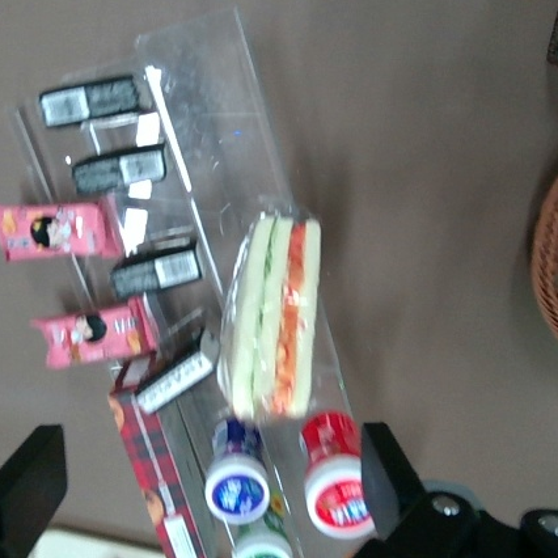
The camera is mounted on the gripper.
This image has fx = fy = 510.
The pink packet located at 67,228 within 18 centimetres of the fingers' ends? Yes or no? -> no
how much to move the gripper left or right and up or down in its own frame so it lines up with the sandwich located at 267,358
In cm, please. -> In the gripper's frame, pointing the fingers straight at the sandwich located at 267,358 calls for a shift of 2.1 centimetres to the right and 3.3 centimetres down.
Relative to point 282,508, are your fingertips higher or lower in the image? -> The fingertips are higher in the image.
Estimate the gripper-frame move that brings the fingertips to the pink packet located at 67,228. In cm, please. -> You'd move 16.3 centimetres to the left, 3.7 centimetres up and 32.4 centimetres forward.
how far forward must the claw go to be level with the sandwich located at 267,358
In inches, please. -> 6.4 inches or so.
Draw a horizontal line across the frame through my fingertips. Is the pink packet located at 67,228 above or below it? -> The pink packet located at 67,228 appears above the fingertips in the frame.
